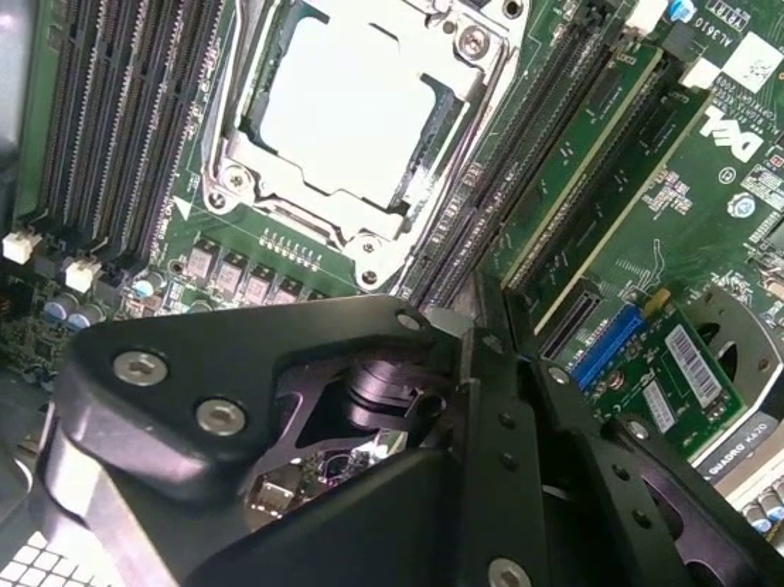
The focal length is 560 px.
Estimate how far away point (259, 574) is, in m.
0.06
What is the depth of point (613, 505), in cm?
8.6
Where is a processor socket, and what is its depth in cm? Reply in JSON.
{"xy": [344, 142], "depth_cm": 16.7}
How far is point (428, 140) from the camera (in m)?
0.17
